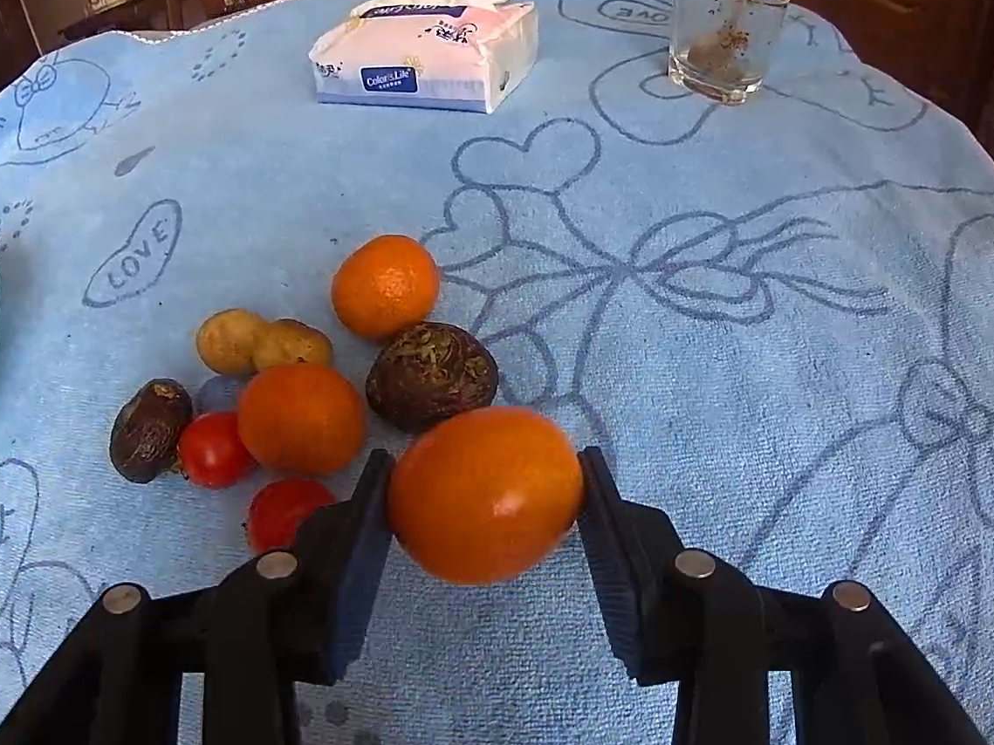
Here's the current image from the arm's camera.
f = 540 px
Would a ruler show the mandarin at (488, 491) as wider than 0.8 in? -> yes
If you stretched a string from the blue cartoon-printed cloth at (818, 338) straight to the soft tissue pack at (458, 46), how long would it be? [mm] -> Close to 233 mm.
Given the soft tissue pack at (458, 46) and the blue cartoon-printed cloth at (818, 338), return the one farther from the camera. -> The more distant is the soft tissue pack.
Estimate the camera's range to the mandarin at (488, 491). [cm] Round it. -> Roughly 10 cm.
